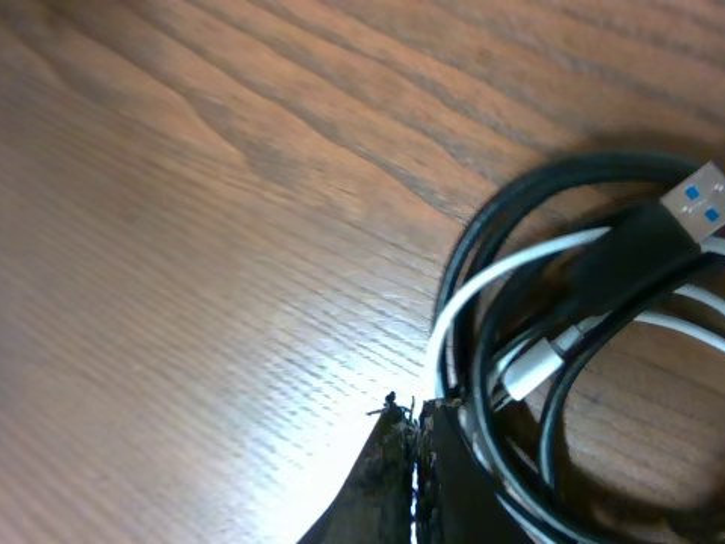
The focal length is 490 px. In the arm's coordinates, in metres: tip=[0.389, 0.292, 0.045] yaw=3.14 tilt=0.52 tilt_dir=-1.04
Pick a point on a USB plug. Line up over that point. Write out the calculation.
USB plug: at (704, 198)
Spot straight below the gripper: (450, 395)
Offset right in the picture ≈ 0.059 m
Offset up in the picture ≈ 0.051 m
Picture right, in the arm's axes = (cos(yaw), sin(yaw)) = (cos(3.14), sin(3.14)) = (-1.000, 0.002)
Picture up, in the arm's axes = (-sin(yaw), cos(yaw)) = (-0.002, -1.000)
Move = offset right * picture right + offset up * picture up = 0.059 * (-1.000, 0.002) + 0.051 * (-0.002, -1.000) = (-0.059, -0.051) m
Target = tip + move = (0.389, 0.292) + (-0.059, -0.051) = (0.330, 0.241) m
Distance to move = sqrt((-0.059)^2 + (-0.051)^2) = 0.078 m
Lined up to begin with (within 0.02 m)? 0.078 >= 0.02, so no
